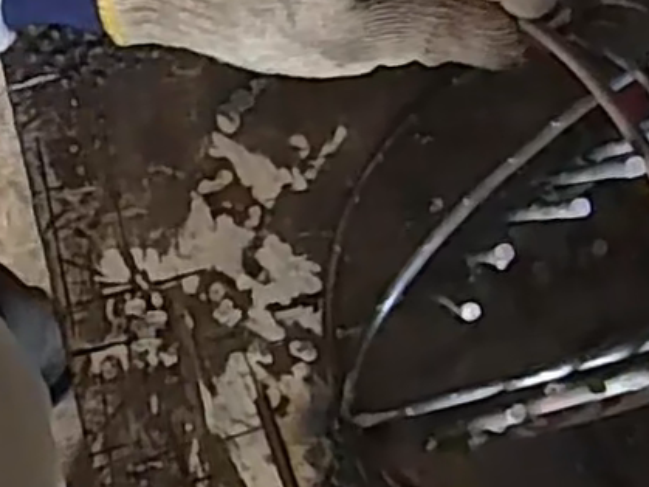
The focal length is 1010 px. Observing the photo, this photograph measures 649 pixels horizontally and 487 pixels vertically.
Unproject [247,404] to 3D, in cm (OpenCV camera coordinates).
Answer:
(-2.7, 5.6, 35.6)

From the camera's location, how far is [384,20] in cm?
31.5

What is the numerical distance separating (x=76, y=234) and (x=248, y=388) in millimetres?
82

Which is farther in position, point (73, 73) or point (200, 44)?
point (73, 73)

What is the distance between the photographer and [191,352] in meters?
0.358

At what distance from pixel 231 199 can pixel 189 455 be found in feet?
0.300

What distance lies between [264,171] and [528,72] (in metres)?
0.105

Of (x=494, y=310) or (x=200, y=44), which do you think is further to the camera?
(x=494, y=310)

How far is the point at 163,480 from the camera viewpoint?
0.350m

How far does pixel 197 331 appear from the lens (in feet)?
1.179

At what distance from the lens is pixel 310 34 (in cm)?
31.4

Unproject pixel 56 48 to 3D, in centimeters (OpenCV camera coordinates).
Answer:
(-9.8, -7.1, 36.5)

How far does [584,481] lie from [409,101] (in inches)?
5.90

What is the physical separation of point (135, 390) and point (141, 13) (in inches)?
5.11

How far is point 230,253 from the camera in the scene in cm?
36.3

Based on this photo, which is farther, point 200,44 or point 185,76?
point 185,76

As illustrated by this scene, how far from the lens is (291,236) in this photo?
0.365 m

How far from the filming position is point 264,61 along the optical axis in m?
0.330

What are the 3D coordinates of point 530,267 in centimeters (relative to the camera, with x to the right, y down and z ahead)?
(7.5, 0.9, 36.8)

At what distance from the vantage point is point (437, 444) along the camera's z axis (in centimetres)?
35.9

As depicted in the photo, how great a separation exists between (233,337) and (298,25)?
0.377 feet
